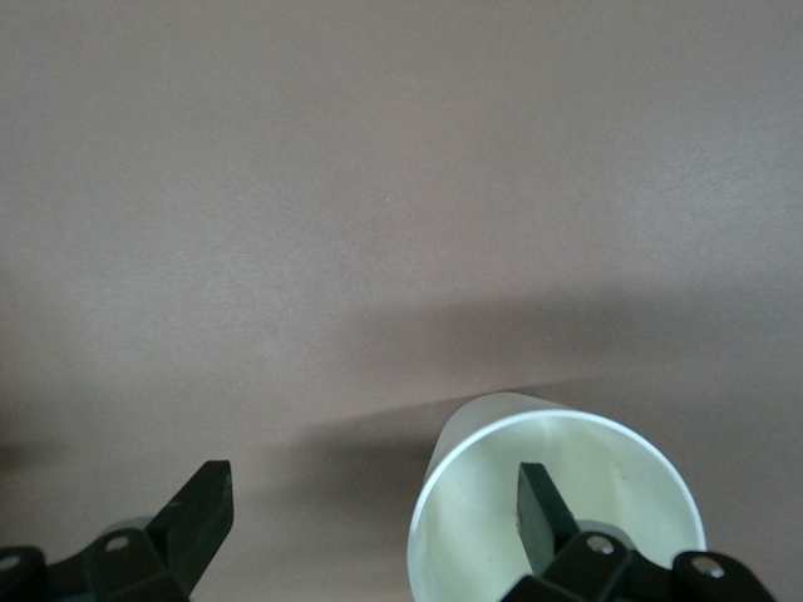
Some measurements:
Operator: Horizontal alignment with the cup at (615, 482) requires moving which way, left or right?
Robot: Right
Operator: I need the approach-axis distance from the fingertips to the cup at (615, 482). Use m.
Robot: About 0.015 metres
